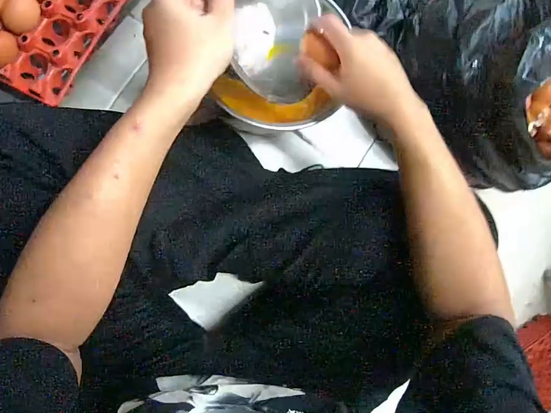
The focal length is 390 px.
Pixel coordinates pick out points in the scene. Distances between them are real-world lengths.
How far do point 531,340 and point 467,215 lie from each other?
1.965 ft

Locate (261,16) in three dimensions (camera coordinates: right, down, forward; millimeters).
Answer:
(-14, -253, 471)

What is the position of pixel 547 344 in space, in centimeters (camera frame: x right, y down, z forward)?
(67.2, 31.2, 72.3)

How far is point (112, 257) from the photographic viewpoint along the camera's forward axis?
320 mm

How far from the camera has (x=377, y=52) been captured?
40.5 centimetres

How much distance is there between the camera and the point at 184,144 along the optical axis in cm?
50.2

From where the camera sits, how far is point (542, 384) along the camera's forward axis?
0.73m

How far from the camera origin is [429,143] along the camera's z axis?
0.40 metres

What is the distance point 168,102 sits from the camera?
0.968 ft

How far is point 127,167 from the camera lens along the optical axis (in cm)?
29.2

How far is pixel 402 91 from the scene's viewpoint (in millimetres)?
403

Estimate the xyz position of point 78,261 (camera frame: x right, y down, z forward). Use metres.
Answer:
(-0.162, 0.044, 0.289)

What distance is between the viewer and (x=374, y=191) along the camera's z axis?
492mm
